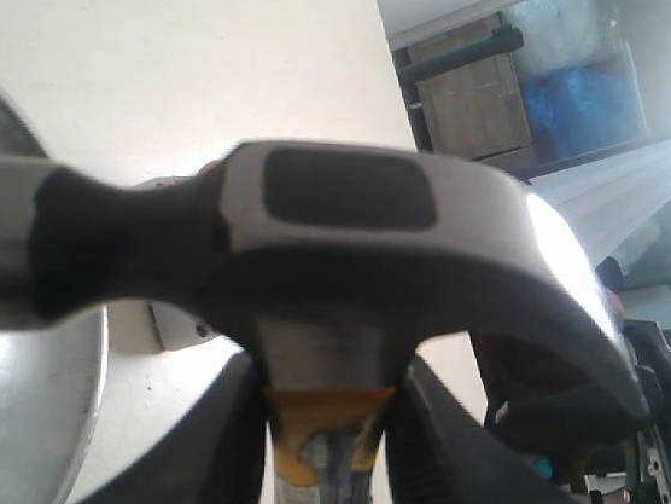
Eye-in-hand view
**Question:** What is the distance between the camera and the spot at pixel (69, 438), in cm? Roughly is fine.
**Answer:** 22 cm

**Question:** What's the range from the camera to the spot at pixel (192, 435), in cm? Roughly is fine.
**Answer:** 8 cm

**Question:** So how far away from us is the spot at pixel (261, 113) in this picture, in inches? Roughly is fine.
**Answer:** 18 in

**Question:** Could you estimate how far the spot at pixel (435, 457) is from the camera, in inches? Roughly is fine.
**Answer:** 3 in

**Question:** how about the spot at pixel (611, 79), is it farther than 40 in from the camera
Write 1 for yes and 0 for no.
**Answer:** 1

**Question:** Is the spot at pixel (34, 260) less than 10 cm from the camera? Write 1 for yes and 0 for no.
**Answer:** 1

